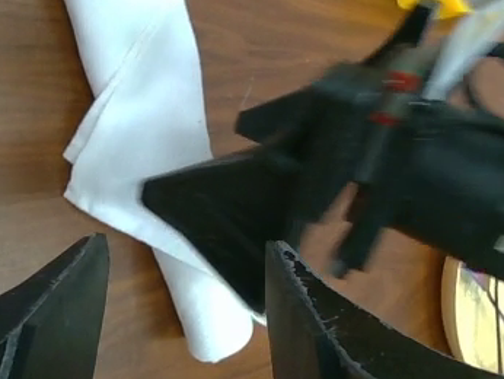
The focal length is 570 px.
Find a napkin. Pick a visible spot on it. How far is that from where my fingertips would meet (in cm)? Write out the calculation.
Where the fingertips would meet: pixel (184, 250), depth ≈ 14.8 cm
Napkin: pixel (134, 50), depth ≈ 29.2 cm
Forward = object depth - fingertip depth = 29.2 - 14.8 = 14.4 cm
Right of the fingertips ≈ -3.4 cm
Down from the fingertips ≈ -7.9 cm
Distance = sqrt(forward^2 + right^2 + down^2) = sqrt(14.4^2 + (-3.4)^2 + (-7.9)^2) = 16.8 cm
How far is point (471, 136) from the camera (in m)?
0.207
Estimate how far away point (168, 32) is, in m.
0.306
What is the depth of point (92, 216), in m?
0.312
